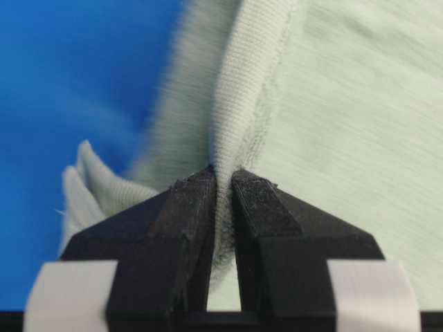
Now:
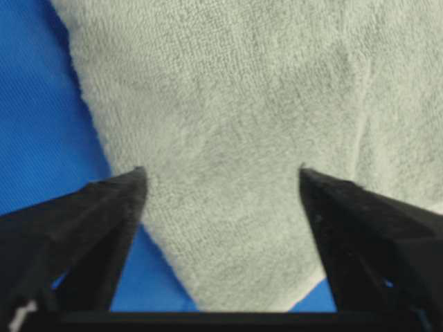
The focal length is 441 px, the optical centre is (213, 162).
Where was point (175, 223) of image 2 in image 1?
out of view
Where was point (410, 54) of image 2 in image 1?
out of view
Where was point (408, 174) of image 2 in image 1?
out of view
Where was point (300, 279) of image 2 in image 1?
out of view
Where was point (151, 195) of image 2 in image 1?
moved
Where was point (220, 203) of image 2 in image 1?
out of view
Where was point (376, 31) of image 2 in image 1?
out of view
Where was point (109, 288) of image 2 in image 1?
on the gripper
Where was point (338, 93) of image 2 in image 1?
out of view
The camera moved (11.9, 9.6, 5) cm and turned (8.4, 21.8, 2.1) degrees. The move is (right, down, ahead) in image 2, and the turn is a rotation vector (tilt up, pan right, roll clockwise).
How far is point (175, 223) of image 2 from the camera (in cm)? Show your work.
Match in image 1: out of view, so can't triangulate
Depth ~ 19.6 cm
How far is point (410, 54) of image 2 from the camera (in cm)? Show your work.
Match in image 1: out of view, so can't triangulate
Depth ~ 22.8 cm
